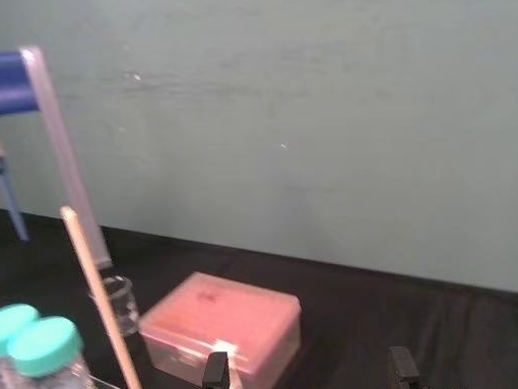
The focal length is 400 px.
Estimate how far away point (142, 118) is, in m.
0.869
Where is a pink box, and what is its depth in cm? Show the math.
Position in the image: (210, 314)
Endpoints: (157, 304), (290, 359)
Apparent size = sqrt((290 - 157)^2 + (359 - 304)^2) = 144 px
True size ≈ 12.9 cm
Distance = focal length * true size / apparent size = 400 * 12.9 / 144 = 35.8 cm
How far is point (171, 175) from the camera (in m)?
0.910
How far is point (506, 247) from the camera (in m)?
0.671
